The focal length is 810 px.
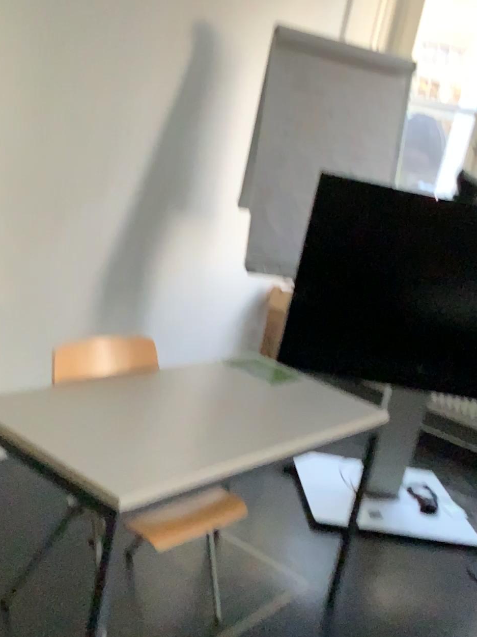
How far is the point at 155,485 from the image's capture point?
70.3 inches

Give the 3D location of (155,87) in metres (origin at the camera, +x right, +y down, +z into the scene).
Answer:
(-0.35, -0.97, 3.48)

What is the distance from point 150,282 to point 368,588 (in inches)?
68.5

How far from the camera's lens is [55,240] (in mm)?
3306

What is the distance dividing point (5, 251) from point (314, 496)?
1.62 meters

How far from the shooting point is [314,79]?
3.70m

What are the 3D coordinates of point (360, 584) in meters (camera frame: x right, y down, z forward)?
(0.45, 0.97, 2.93)

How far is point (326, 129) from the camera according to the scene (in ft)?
12.3

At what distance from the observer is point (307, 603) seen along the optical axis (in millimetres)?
2714

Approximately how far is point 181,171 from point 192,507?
1.83m

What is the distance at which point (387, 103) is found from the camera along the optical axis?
381 centimetres

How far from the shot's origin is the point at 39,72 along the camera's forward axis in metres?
2.97

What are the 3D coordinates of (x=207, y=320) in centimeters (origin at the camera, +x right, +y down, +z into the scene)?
(-16, 1, 427)

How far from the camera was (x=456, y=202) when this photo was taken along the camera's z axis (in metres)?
3.44

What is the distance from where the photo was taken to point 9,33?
282 cm

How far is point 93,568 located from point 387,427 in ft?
6.33

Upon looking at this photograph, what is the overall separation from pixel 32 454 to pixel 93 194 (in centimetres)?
176
